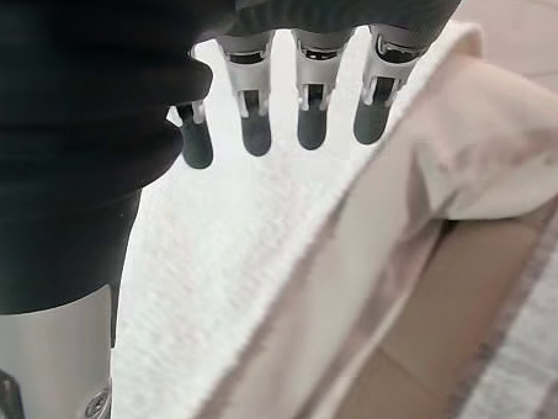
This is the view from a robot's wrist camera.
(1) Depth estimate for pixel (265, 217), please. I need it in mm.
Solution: The camera is 302 mm from pixel (265, 217).
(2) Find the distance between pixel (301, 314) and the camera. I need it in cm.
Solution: The camera is 31.0 cm from pixel (301, 314).
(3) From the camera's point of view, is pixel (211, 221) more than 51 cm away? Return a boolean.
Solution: False
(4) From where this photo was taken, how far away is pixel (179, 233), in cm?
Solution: 29.7 cm, roughly.
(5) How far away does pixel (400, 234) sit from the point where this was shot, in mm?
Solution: I'd estimate 365 mm.
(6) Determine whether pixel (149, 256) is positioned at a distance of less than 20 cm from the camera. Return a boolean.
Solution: False
